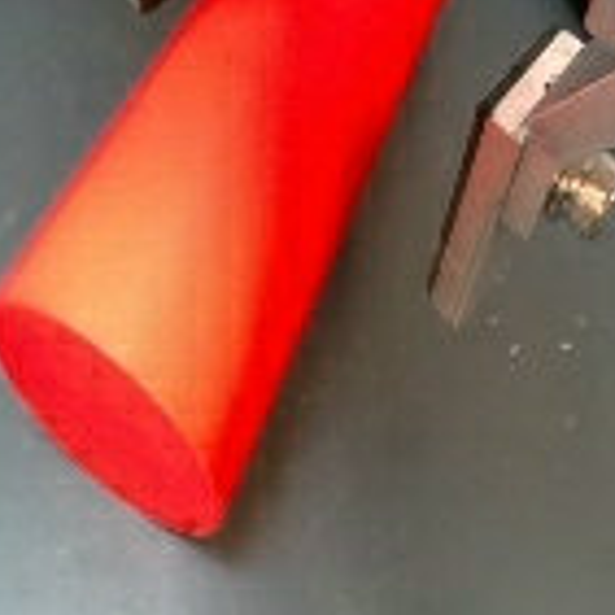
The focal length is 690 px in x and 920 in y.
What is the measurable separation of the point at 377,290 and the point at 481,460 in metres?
0.038

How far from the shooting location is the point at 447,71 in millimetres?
205

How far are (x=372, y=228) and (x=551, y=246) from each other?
4.7 cm

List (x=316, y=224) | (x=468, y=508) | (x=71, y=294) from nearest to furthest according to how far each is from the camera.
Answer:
(x=71, y=294), (x=316, y=224), (x=468, y=508)

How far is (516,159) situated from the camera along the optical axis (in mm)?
108

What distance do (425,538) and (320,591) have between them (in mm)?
24

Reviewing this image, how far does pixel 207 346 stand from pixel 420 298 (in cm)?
7.6

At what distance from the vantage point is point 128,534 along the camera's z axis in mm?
139

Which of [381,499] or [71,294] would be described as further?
[381,499]

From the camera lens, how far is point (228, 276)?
113 millimetres

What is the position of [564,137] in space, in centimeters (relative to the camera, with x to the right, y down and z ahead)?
(3.8, -1.9, 10.3)

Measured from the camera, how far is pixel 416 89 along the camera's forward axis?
0.201 m

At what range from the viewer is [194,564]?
13.8cm

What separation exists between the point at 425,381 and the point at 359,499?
0.027 metres

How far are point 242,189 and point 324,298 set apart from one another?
5.4 centimetres

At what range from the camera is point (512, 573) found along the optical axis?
0.145 metres

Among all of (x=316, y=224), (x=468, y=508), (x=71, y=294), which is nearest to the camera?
(x=71, y=294)

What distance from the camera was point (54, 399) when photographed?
122 millimetres

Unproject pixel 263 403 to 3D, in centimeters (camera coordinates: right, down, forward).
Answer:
(-0.8, 1.3, 12.1)

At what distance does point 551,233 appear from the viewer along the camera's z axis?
0.601 feet

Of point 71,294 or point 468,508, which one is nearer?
point 71,294

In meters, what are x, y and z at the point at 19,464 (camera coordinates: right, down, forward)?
(-0.061, 0.025, 0.142)
